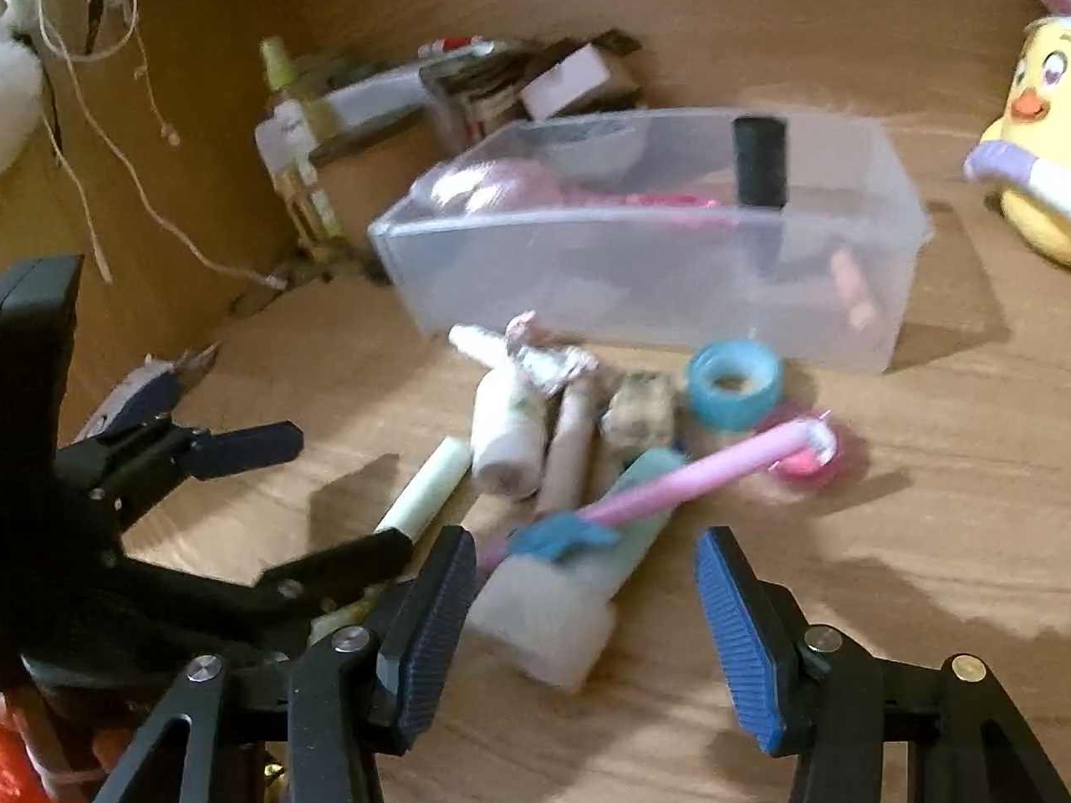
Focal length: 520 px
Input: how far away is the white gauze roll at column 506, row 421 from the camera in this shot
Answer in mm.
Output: 190 millimeters
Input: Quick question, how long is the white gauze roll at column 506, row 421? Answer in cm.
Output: 5.2 centimeters
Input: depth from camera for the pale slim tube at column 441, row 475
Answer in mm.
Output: 199 millimeters
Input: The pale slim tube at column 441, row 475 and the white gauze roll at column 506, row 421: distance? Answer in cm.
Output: 3.6 centimeters
